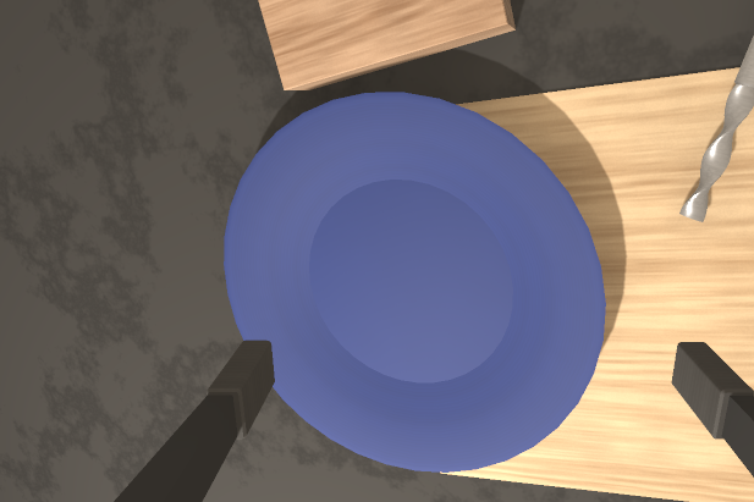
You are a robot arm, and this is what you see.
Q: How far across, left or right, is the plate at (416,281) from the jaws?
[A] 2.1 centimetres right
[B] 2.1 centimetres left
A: B
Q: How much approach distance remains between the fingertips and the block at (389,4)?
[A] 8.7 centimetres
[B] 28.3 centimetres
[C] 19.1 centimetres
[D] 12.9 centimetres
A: D
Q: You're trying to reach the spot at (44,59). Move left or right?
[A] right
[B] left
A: B
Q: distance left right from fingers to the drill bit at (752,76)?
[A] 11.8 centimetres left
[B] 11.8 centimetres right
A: B
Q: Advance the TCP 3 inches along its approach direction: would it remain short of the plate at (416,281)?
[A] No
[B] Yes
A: B
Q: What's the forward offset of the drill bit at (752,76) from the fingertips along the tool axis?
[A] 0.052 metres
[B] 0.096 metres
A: B
